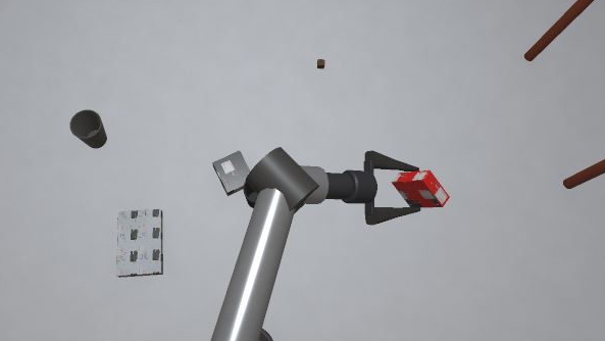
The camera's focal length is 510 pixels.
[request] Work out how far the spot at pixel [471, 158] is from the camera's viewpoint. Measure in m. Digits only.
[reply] 1.40
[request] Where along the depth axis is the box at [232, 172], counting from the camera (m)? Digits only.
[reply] 1.28
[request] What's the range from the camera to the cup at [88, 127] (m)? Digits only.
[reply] 1.28
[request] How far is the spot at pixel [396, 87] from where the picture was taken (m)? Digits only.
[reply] 1.44
